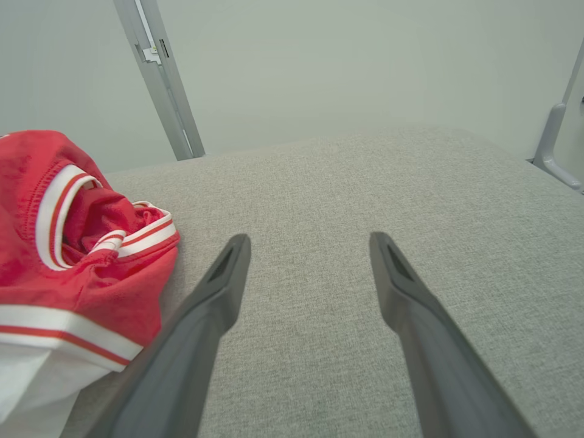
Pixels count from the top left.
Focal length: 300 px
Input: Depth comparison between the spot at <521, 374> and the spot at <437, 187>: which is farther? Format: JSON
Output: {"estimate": "spot at <437, 187>"}
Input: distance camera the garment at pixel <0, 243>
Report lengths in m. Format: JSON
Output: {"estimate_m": 0.170}
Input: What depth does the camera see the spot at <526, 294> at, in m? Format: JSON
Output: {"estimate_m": 0.197}
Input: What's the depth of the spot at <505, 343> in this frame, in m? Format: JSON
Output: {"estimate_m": 0.174}
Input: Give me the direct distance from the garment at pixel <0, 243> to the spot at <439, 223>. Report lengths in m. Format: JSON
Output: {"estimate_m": 0.311}
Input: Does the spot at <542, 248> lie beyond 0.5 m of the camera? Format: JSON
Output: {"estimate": false}
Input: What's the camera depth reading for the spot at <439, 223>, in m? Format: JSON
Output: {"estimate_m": 0.260}
